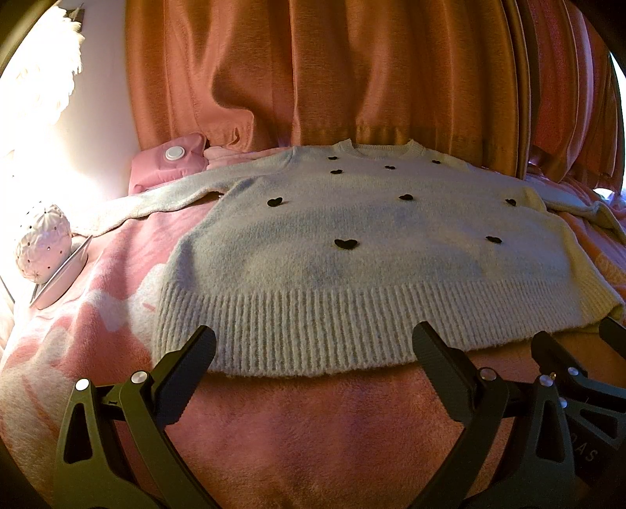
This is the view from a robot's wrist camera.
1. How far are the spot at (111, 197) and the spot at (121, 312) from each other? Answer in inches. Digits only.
18.8
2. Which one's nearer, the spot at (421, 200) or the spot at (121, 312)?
spot at (121, 312)
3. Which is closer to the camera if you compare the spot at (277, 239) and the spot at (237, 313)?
spot at (237, 313)
